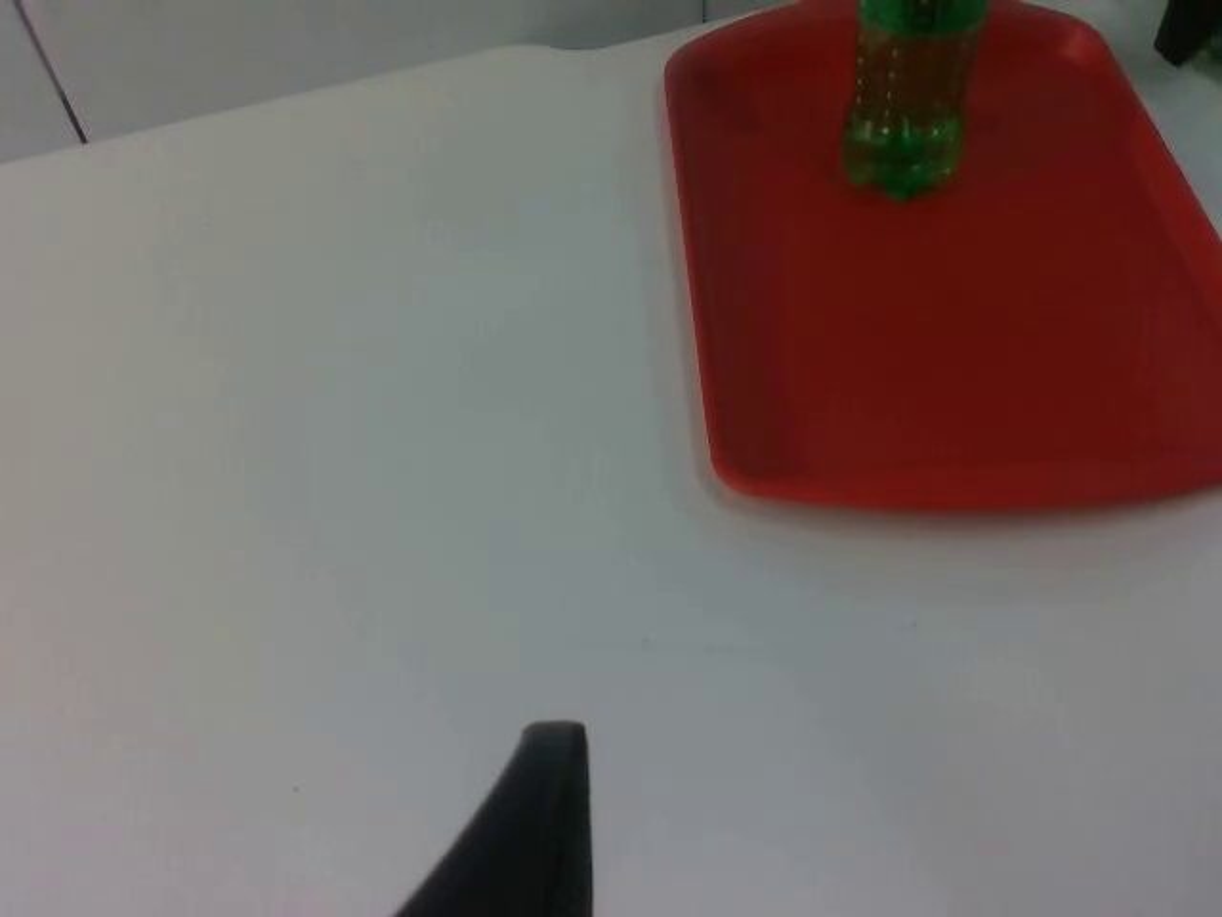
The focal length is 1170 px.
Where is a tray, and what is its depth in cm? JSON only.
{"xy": [993, 362], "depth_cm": 53.6}
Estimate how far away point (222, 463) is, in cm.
52.7
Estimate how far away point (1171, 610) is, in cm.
45.1
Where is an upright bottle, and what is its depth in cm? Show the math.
Position in the image: (909, 96)
Edges: (854, 90), (964, 102)
Size in pixels = √((964 - 854)² + (102 - 90)²) = 111 px
Actual size ≈ 5.4 cm
Distance from the camera = focal length × actual size / size in pixels = 1170 × 5.4 / 111 = 56.9 cm
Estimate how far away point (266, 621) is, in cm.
47.1
